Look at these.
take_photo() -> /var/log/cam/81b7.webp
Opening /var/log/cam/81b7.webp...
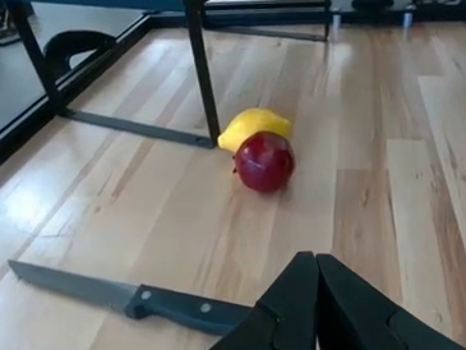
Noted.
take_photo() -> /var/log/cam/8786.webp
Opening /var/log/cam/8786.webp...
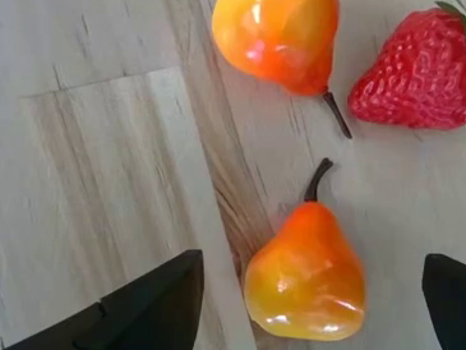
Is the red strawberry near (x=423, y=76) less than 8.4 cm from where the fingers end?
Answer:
yes
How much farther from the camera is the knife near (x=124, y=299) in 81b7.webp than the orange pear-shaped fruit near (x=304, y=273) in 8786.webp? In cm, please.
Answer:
15.9 cm
